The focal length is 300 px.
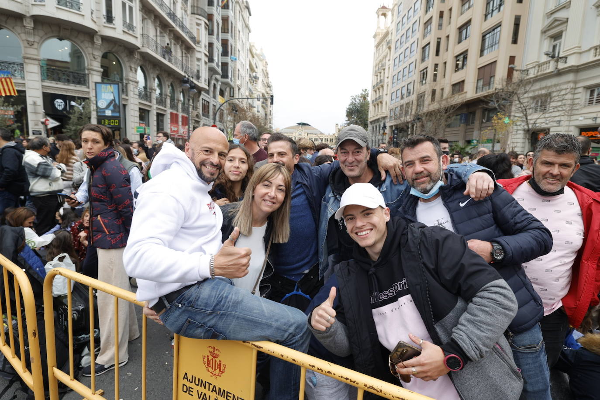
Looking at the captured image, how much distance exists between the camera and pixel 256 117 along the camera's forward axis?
45.7 metres

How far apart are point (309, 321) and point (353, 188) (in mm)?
914

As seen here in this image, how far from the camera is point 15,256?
2.95 metres

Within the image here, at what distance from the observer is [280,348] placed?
1714 millimetres

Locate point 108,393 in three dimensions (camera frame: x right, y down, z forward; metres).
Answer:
(-1.83, 1.85, 2.84)

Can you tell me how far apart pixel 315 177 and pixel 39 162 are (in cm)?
540

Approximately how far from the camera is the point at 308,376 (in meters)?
2.13

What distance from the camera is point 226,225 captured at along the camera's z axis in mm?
2629

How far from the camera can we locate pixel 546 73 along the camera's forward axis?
2012cm

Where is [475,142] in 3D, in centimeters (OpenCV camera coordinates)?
(1673, -552, 2830)

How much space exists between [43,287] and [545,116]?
88.0 feet

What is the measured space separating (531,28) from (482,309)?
1170 inches

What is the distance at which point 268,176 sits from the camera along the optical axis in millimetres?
2551

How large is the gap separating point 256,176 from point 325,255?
103cm

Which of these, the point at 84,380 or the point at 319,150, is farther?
the point at 319,150

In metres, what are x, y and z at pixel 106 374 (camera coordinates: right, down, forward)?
(-2.01, 1.81, 3.08)

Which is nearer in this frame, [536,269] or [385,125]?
[536,269]

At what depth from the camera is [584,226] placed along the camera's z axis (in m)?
2.46

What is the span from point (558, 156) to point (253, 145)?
4038mm

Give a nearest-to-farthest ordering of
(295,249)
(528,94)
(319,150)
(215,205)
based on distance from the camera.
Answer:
(215,205) < (295,249) < (319,150) < (528,94)

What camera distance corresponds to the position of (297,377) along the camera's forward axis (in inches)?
86.1

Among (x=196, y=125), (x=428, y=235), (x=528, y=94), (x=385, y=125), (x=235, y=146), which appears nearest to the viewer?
(x=428, y=235)

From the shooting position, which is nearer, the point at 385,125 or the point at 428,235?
the point at 428,235
